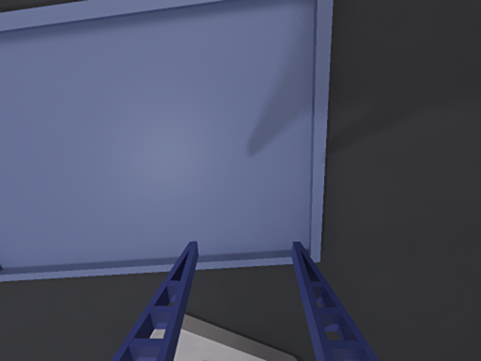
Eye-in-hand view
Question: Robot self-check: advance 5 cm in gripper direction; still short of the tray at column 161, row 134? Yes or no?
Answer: yes

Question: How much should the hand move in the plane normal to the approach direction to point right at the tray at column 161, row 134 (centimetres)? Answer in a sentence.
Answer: Before approaching the tray at column 161, row 134, the arm must first move 5.7 cm left and 3.8 cm up.

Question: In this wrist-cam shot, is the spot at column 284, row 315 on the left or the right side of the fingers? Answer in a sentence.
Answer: To grasp the spot at column 284, row 315, the jaws have to slide right.

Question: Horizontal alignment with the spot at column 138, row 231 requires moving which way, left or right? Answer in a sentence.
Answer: Relative to the end effector, the spot at column 138, row 231 falls on the left.

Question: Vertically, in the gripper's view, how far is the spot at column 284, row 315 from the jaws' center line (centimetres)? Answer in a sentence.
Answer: In the gripper frame, the vertical correction needed to align with the spot at column 284, row 315 is 15.2 cm down.

